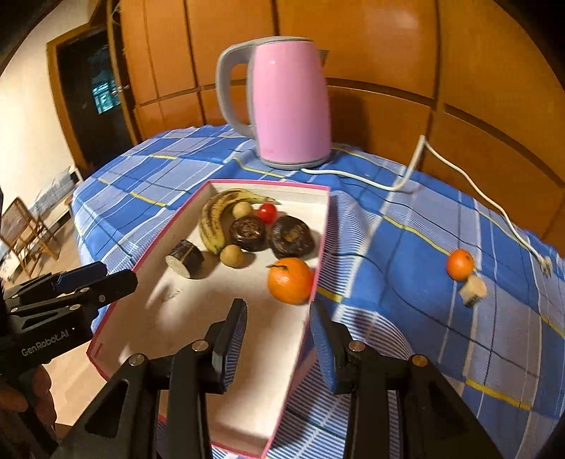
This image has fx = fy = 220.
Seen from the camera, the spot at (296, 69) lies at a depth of 24.4 centimeters.
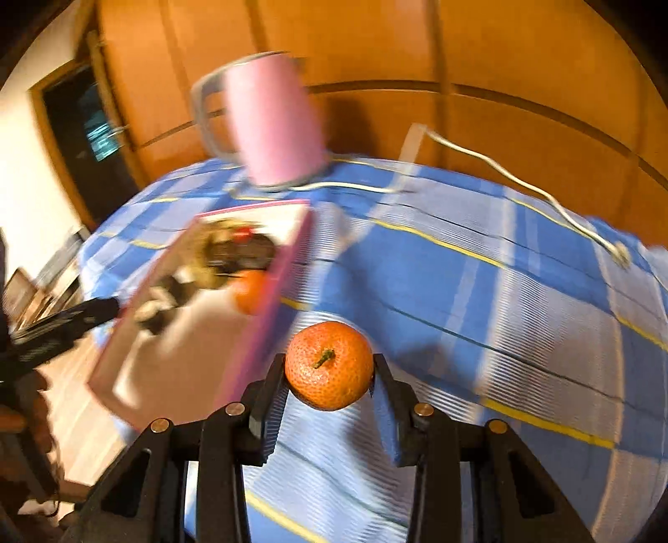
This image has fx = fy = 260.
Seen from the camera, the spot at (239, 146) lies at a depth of 35.8 centimeters.
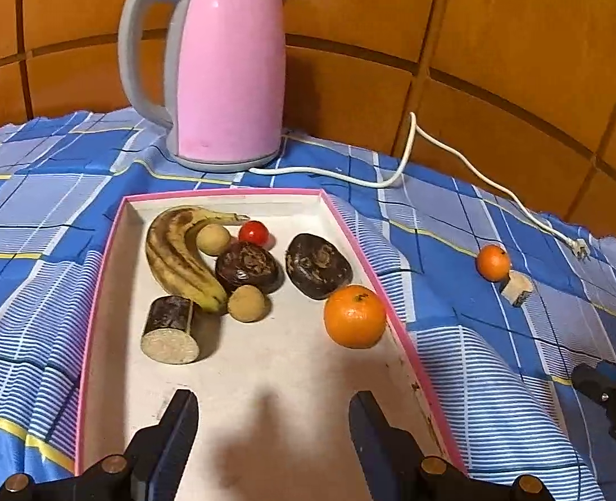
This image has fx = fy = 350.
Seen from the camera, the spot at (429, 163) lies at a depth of 54.5 centimeters.
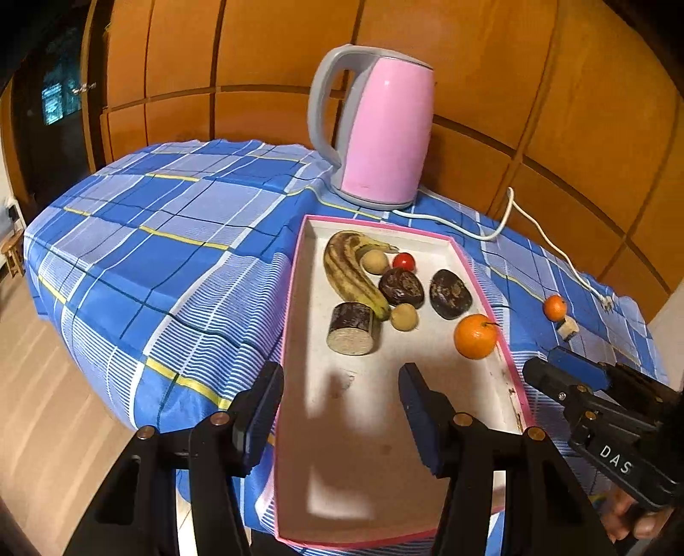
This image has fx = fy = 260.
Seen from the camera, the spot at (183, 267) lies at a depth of 23.8 centimeters.
